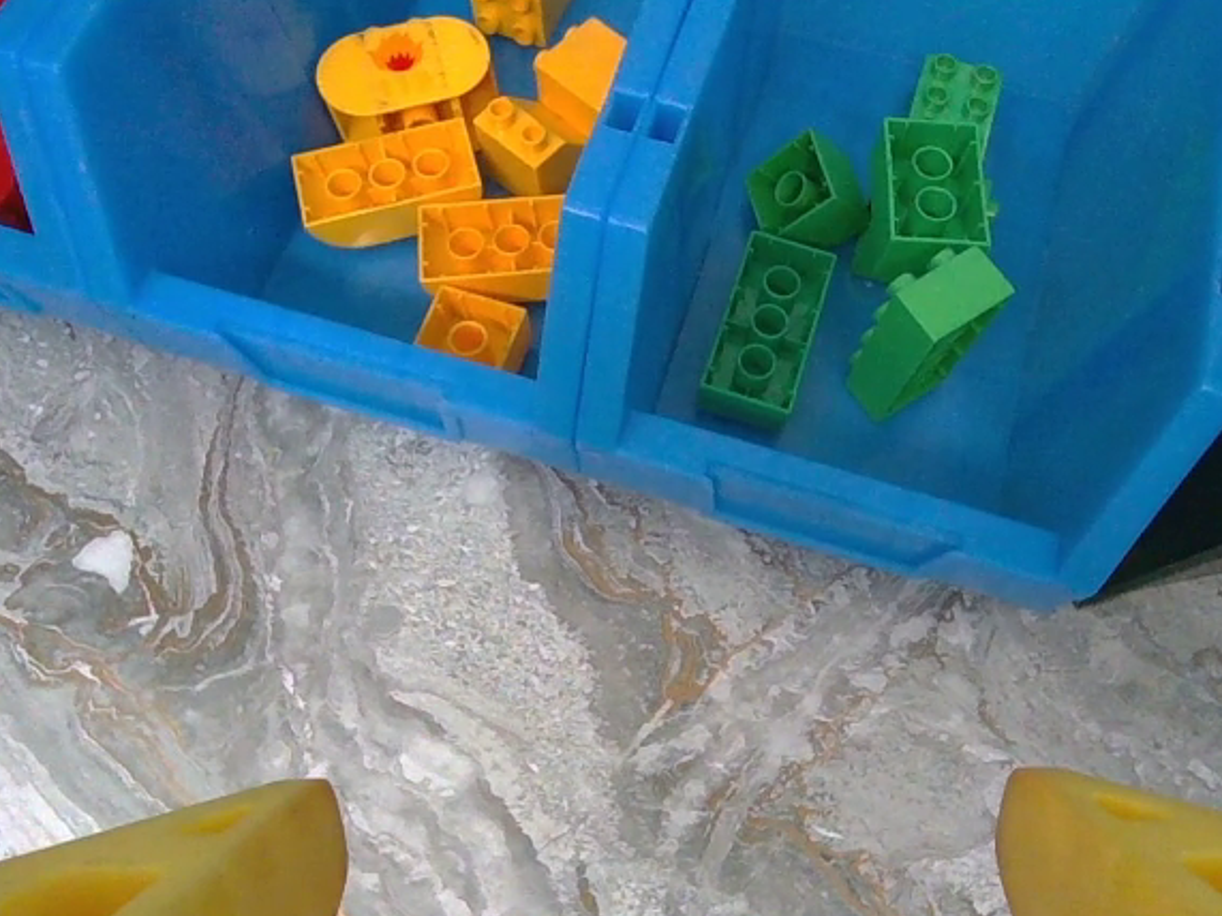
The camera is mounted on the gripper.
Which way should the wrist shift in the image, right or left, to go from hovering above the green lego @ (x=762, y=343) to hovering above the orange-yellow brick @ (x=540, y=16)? left
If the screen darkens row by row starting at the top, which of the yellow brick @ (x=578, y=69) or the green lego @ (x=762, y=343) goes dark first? the yellow brick
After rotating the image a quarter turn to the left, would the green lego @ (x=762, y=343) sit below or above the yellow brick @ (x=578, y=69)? above
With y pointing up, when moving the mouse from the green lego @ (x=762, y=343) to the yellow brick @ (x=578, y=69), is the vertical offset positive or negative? positive
